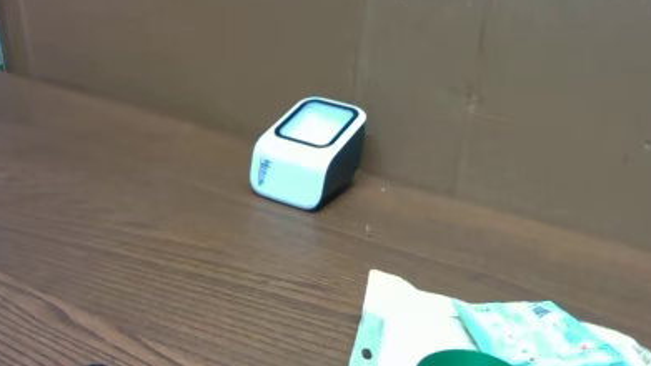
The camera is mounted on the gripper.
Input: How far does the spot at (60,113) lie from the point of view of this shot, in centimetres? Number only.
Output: 80.5
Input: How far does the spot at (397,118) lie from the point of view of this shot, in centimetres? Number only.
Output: 65.5
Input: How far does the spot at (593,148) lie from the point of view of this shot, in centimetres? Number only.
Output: 54.4
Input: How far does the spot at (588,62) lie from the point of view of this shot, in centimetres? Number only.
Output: 51.9
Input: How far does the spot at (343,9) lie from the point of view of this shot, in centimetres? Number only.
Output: 64.5
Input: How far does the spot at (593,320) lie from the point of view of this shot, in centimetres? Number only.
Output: 42.8
